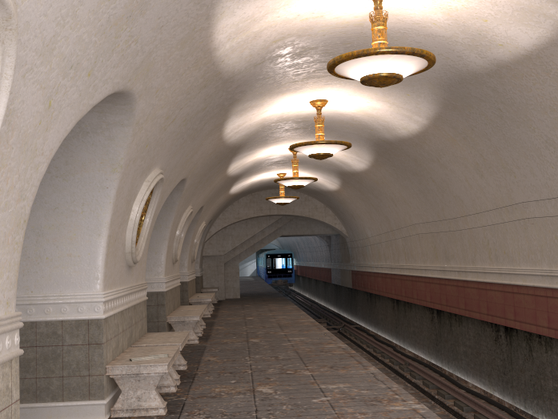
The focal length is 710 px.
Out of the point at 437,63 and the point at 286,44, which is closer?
the point at 286,44

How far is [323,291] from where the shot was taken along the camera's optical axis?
36252 mm

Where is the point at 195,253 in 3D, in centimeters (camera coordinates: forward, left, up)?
(2096, 246, -130)

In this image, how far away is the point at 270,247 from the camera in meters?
64.8

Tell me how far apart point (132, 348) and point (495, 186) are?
19.3 ft

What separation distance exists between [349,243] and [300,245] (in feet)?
62.4

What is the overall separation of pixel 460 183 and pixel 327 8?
232 inches

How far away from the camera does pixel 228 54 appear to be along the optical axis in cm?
720

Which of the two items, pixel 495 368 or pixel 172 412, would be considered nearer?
pixel 172 412

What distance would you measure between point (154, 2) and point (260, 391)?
16.0ft

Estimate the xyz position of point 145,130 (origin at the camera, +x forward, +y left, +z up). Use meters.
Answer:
(6.88, 1.29, 0.76)

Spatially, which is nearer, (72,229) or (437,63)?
(72,229)

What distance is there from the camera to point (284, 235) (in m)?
29.0

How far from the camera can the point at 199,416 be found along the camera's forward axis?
690 cm

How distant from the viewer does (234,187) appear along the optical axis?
20.4m

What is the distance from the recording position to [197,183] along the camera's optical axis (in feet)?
44.3

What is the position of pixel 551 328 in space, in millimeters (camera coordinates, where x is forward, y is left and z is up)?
(9723, -3729, -1623)

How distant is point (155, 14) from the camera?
4.86m

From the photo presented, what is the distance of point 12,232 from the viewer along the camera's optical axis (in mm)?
4058

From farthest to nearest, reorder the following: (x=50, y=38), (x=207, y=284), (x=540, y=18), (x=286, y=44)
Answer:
1. (x=207, y=284)
2. (x=286, y=44)
3. (x=540, y=18)
4. (x=50, y=38)

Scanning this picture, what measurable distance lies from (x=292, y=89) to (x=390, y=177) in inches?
232

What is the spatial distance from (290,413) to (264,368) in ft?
9.45

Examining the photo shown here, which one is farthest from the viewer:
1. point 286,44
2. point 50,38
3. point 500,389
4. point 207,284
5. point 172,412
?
point 207,284
